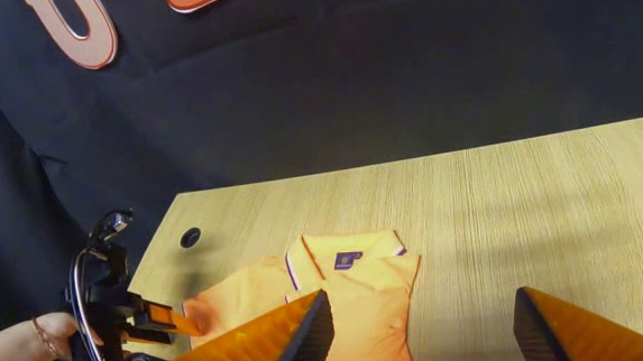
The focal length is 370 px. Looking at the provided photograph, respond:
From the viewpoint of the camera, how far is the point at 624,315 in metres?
0.249

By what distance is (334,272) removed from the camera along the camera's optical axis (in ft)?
1.563

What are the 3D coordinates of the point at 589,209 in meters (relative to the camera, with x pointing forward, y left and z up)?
(0.359, -0.329, -0.050)

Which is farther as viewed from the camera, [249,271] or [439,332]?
[249,271]

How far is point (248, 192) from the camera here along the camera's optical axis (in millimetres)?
726

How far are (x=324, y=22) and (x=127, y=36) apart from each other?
1.082 feet

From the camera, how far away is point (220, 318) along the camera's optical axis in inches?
20.04

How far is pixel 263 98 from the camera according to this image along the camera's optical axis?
526 mm

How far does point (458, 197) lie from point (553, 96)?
21.4cm

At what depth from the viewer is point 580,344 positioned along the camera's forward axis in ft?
0.265

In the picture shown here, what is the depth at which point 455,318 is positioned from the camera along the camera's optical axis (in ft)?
1.171

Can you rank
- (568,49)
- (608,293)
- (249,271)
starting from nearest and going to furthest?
1. (608,293)
2. (568,49)
3. (249,271)

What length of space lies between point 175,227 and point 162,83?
0.363 metres

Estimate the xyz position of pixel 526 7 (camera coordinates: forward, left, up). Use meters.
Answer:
(0.302, -0.214, 0.215)

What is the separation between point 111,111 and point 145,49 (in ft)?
0.701

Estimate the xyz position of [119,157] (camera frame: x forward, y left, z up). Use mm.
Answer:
(731, 468, 45)

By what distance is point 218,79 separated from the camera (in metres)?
0.511

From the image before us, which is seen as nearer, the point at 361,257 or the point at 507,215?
the point at 507,215

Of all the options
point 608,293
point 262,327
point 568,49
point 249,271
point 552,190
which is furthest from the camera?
point 249,271

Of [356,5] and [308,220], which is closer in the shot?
[356,5]

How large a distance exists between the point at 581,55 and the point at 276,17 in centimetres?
38.6

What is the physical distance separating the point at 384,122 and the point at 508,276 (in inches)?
11.88

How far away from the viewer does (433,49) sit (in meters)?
0.391
